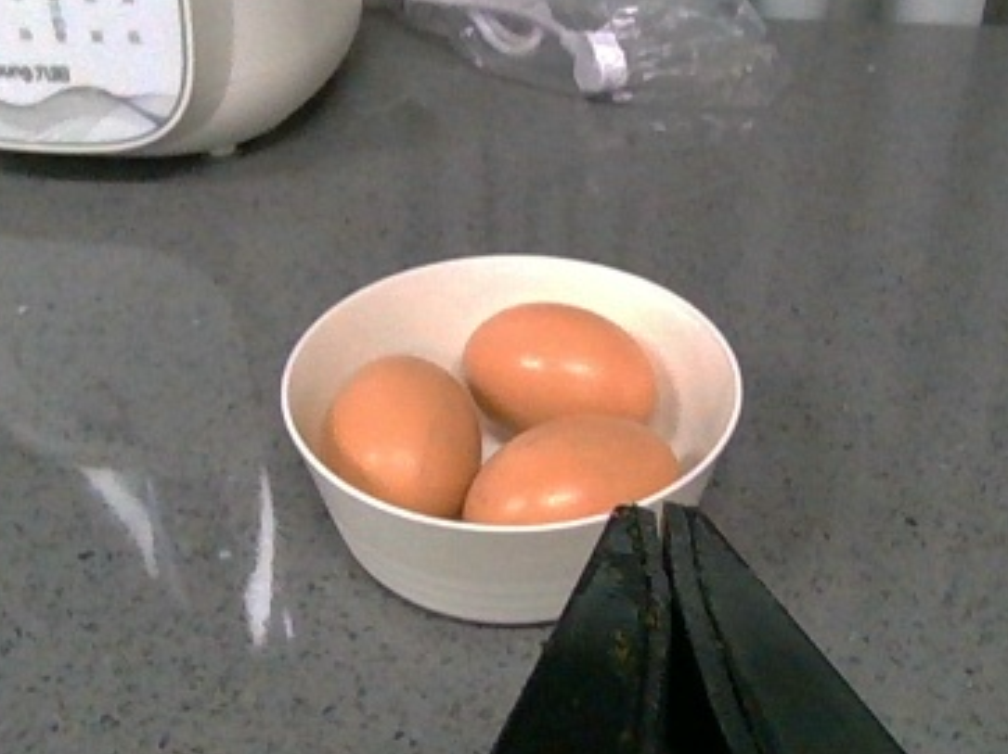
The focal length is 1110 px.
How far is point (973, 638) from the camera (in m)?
0.272
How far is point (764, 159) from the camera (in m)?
0.515
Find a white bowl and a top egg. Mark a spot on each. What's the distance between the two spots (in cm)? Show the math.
White bowl: at (485, 574), depth ≈ 25.0 cm
Top egg: at (547, 360), depth ≈ 30.8 cm
Offset across the image ≈ 4.7 cm
Depth offset = 30.8 − 25.0 = 5.8 cm
Total distance = √(offset across the image² + depth offset²) = √(4.7² + 5.8²) = 7.5 cm
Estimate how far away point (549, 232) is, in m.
0.451
